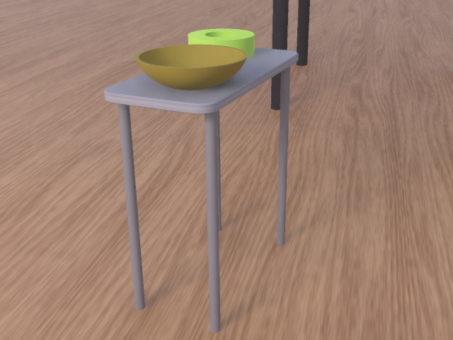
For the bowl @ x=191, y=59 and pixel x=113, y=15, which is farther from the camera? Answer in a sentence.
Of the bowl @ x=191, y=59 and pixel x=113, y=15, the more distant from the viewpoint is pixel x=113, y=15.
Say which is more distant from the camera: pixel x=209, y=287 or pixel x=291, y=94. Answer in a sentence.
Of pixel x=209, y=287 and pixel x=291, y=94, the more remote from the camera is pixel x=291, y=94.
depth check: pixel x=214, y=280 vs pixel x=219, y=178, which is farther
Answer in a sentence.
Depth comparison of pixel x=214, y=280 and pixel x=219, y=178: the farther is pixel x=219, y=178.
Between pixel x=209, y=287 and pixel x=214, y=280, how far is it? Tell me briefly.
Straight-line distance, pixel x=214, y=280 to pixel x=209, y=287: 10 millimeters.
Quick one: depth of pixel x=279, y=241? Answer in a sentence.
The camera's distance to pixel x=279, y=241 comes out to 644 millimeters.
